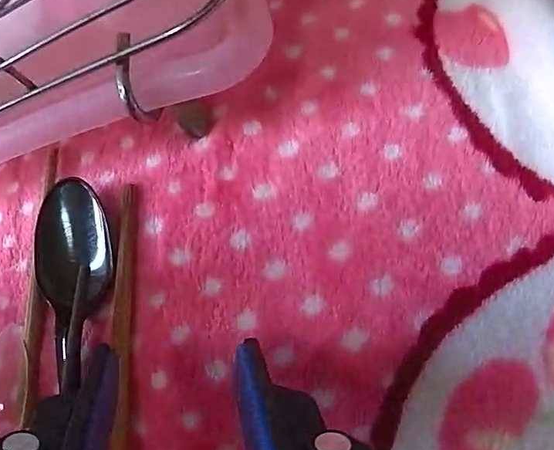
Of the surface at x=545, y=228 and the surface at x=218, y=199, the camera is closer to the surface at x=545, y=228.
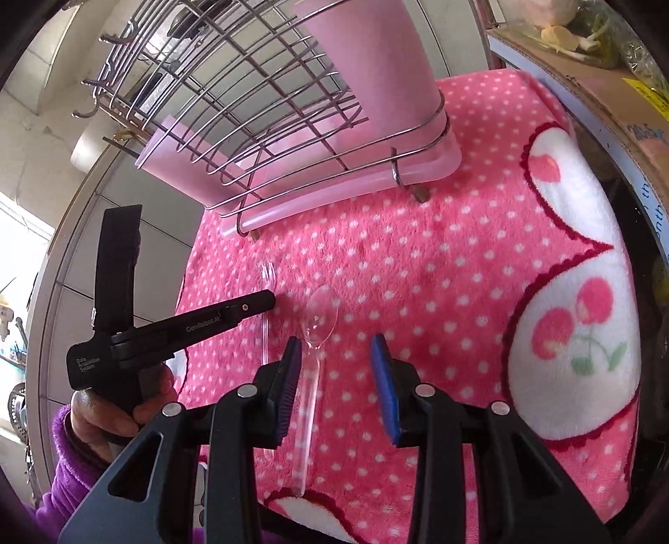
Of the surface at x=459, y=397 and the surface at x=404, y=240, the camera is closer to the surface at x=459, y=397.
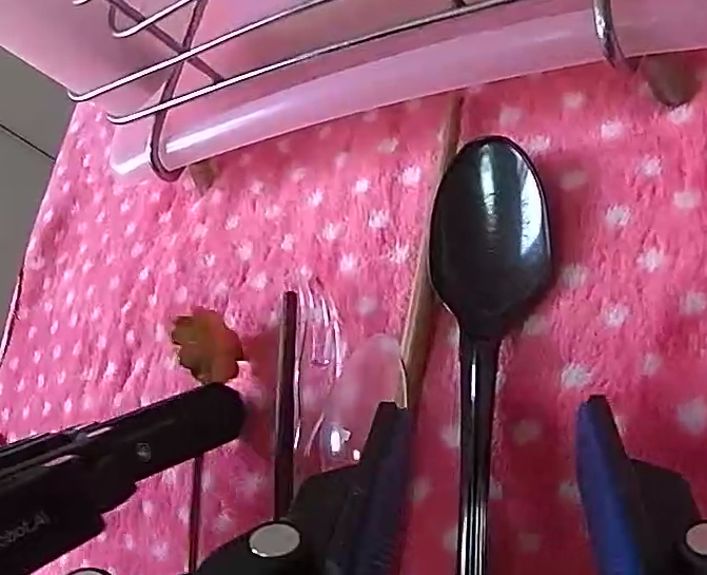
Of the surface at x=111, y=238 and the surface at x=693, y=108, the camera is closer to the surface at x=693, y=108.
